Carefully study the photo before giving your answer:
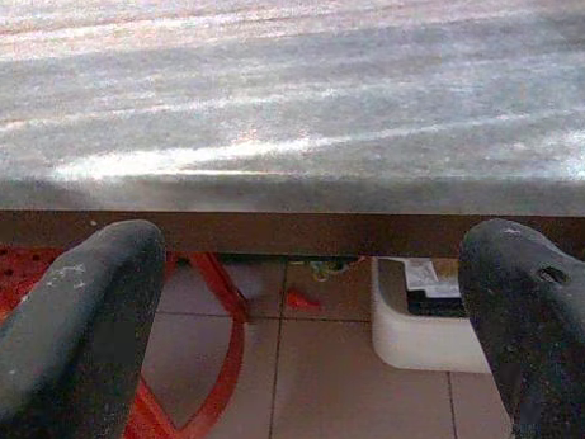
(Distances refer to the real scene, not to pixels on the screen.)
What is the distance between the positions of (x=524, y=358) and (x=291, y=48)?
141 millimetres

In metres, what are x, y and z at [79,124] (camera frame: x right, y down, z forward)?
(-0.072, -0.032, 0.171)

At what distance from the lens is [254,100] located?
0.171 meters

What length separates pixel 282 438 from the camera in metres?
0.815

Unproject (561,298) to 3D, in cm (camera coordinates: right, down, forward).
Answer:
(3.7, 1.1, 7.2)

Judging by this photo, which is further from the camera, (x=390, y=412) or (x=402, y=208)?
(x=390, y=412)

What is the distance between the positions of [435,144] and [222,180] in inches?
2.55

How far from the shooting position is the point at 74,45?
19.8 cm

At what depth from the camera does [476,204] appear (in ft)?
0.504

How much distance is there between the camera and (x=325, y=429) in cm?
81.9

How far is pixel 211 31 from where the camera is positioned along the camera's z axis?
0.648ft

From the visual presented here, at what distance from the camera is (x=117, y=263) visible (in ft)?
0.254

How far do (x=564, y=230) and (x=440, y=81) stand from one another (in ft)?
0.199

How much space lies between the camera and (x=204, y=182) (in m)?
0.157

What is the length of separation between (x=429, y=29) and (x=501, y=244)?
0.123 meters

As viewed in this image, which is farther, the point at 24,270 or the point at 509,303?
the point at 24,270
